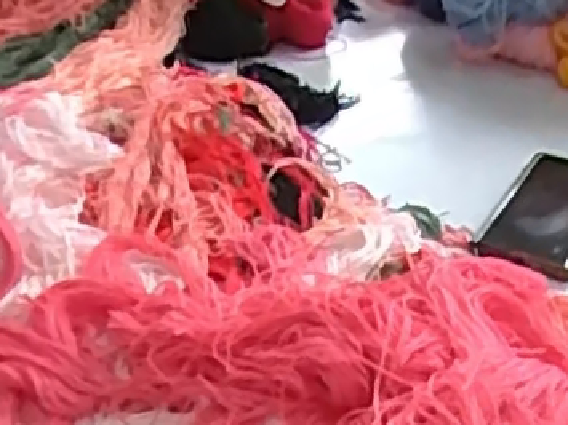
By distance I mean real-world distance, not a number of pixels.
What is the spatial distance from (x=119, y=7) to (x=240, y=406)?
611mm

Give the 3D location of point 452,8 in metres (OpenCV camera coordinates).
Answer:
(0.168, -0.204, 0.960)

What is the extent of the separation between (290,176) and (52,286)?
0.207 m

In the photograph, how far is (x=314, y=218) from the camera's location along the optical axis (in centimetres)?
65.0

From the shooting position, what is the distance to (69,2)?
96.5cm

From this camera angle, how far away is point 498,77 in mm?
964

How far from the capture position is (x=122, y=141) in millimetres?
669

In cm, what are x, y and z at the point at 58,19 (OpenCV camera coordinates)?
(-21.6, -18.6, 95.9)

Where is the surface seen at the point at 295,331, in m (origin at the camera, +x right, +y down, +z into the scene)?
(0.005, 0.057, 0.457)

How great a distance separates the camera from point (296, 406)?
439 millimetres

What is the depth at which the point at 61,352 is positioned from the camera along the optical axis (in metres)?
0.501

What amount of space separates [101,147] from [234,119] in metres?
0.117

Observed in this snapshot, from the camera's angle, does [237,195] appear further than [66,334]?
Yes

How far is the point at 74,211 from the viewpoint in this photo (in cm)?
58.3

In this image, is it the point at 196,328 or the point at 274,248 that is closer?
the point at 196,328

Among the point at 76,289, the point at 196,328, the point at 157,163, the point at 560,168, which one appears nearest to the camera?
the point at 196,328

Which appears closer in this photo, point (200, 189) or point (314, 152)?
point (200, 189)

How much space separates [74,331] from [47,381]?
3.4 centimetres

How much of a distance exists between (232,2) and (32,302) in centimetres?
53.0

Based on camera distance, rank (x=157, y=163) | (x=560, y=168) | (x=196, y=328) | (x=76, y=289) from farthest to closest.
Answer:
(x=560, y=168), (x=157, y=163), (x=76, y=289), (x=196, y=328)

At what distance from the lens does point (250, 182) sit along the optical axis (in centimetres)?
66.0

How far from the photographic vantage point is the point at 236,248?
58.1 centimetres

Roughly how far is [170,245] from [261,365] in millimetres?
146
